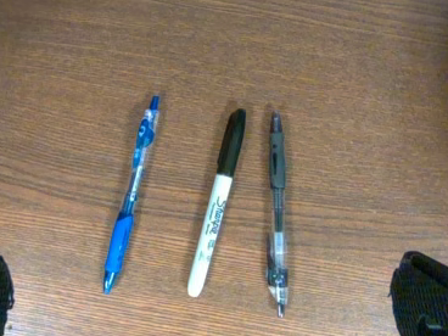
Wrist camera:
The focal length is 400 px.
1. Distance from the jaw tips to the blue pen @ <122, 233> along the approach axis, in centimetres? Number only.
14.7
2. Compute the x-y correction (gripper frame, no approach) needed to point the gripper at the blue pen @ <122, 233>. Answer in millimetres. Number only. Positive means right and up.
[-59, -111]
